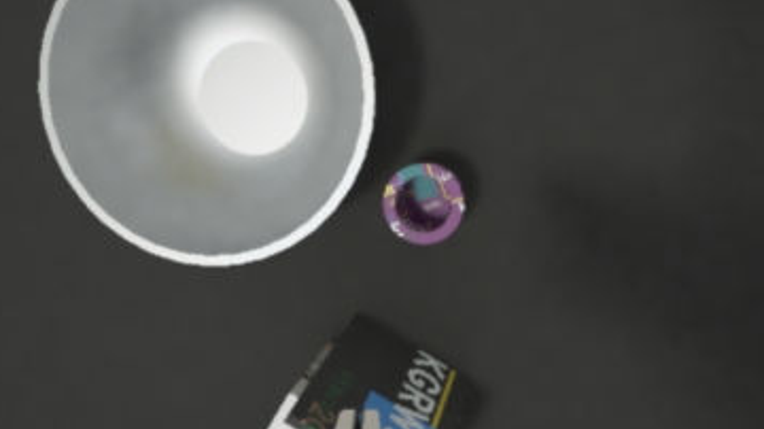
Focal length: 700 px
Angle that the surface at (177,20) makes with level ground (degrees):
46
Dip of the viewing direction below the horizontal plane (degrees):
77
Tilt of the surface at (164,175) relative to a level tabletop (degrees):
54
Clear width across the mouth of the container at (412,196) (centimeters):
2
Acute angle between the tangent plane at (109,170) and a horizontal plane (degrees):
73
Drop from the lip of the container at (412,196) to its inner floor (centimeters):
2
